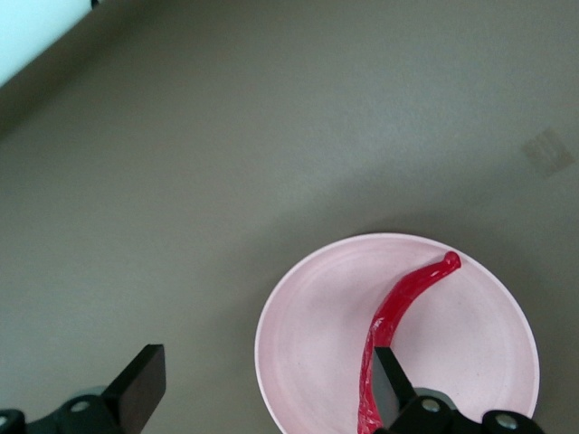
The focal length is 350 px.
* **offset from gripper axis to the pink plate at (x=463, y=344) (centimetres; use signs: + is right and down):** (13.6, 3.6)
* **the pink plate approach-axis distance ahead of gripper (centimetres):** 8.8
